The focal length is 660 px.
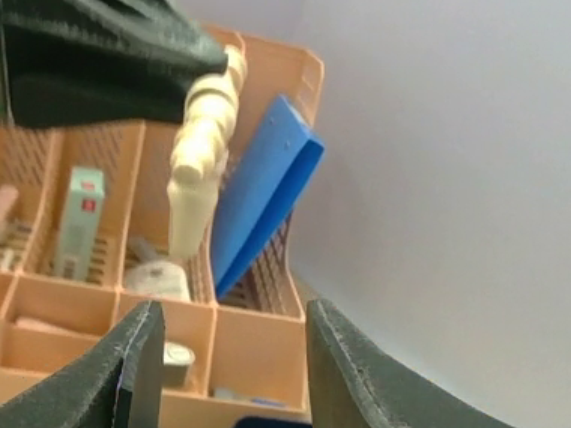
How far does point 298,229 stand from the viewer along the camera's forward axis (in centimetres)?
87.1

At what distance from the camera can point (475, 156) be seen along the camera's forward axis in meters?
0.66

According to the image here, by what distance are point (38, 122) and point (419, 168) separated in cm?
52.9

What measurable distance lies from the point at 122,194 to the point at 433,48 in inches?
14.10

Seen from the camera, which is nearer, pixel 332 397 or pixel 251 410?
pixel 332 397

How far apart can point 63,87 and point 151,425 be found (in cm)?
15.3

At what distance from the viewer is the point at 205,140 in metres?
0.19

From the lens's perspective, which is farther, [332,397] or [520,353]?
[520,353]

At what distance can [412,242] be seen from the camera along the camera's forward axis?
72.3 cm

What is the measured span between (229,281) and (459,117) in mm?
285

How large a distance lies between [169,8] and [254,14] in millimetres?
612

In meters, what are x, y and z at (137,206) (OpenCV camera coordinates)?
(-0.174, -0.008, 0.754)

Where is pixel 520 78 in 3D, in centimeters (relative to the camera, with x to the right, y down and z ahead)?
(21.6, -12.4, 62.5)

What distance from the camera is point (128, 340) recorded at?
4.37 inches

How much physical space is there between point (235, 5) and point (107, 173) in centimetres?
26.8

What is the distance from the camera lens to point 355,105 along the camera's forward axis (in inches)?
31.18

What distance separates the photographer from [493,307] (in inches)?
25.43

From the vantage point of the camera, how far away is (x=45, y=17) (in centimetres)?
21.8

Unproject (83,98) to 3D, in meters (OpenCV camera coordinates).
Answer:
(-0.073, -0.042, 0.233)

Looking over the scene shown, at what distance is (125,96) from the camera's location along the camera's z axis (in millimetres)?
231

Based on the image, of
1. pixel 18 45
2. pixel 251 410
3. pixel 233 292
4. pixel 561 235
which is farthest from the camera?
pixel 233 292

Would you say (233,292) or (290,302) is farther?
(233,292)

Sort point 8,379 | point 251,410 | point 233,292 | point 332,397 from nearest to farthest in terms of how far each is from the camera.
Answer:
1. point 332,397
2. point 8,379
3. point 251,410
4. point 233,292
